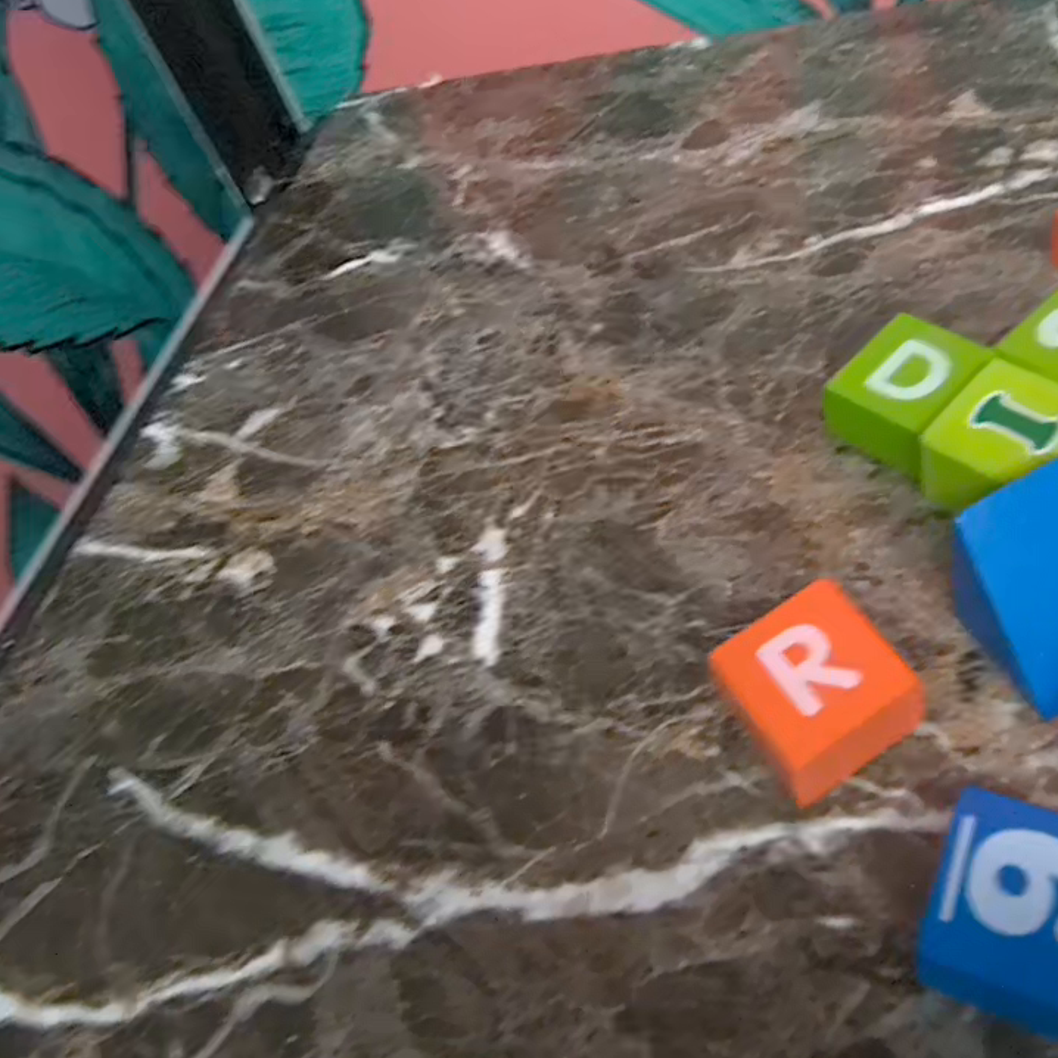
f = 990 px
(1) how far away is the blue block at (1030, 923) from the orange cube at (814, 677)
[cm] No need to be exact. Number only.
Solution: 5
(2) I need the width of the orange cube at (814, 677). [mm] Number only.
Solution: 30
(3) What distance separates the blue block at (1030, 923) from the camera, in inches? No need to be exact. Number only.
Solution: 6
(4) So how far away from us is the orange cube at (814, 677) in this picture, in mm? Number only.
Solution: 186
